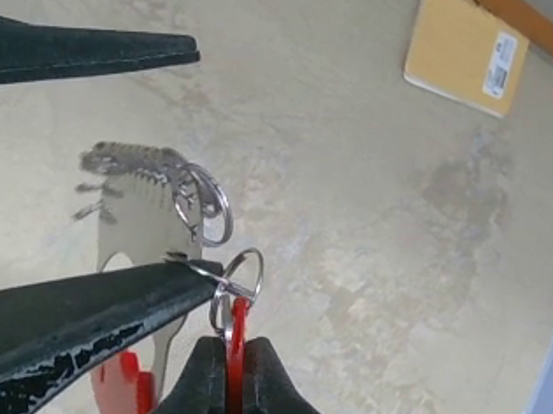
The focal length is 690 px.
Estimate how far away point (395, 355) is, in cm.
56.2
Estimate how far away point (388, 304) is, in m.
0.56
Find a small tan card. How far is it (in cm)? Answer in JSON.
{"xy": [464, 57], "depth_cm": 54.8}
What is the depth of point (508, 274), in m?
0.59
